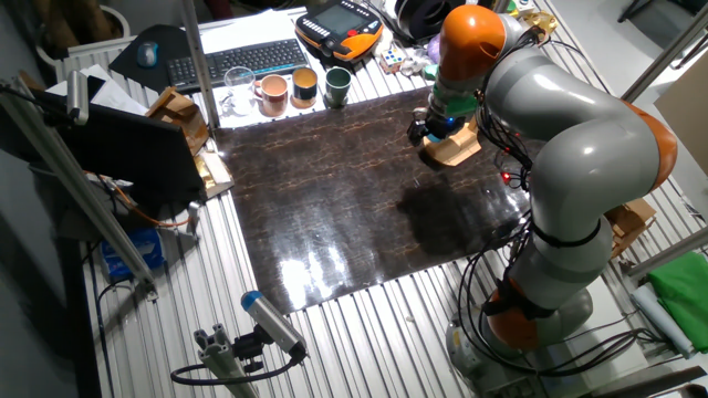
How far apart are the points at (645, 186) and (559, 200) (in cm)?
12.1
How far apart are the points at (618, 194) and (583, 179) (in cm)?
6.1
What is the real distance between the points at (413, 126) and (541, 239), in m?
0.508
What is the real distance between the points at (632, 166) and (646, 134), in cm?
5.6
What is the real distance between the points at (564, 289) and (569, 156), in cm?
27.5
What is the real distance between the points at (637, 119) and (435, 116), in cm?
52.3
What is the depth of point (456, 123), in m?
1.305
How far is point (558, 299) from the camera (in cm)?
87.8
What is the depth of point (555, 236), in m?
0.786
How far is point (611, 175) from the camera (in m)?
0.689
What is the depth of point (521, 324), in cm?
92.4
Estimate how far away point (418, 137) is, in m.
1.274
